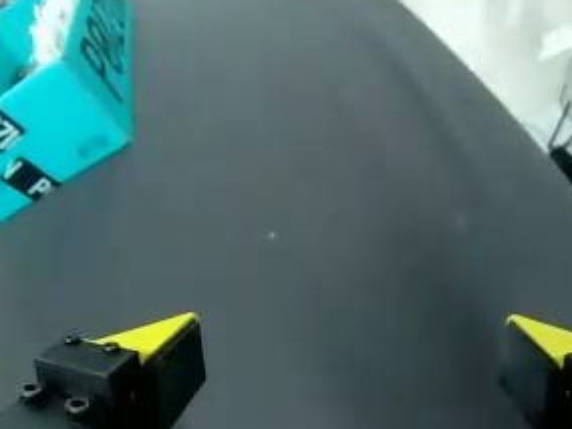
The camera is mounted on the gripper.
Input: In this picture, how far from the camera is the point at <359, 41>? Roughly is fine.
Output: 49 cm
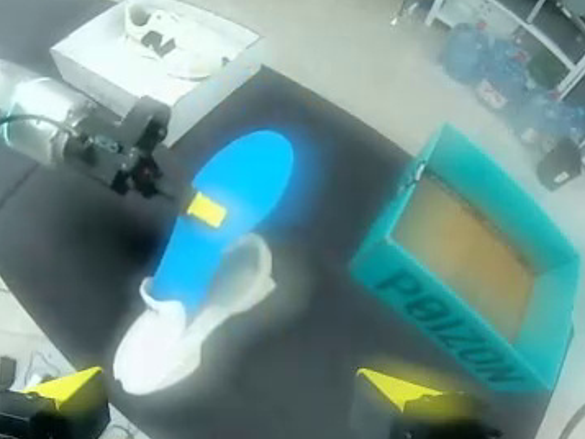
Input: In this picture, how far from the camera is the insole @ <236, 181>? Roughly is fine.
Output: 37 cm
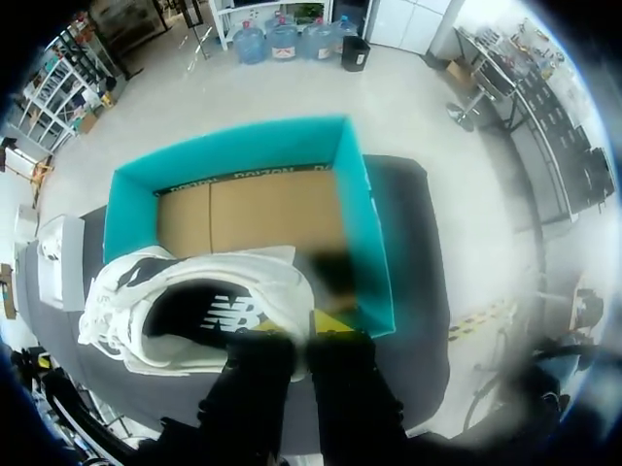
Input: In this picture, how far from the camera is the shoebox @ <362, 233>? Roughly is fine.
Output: 27 cm
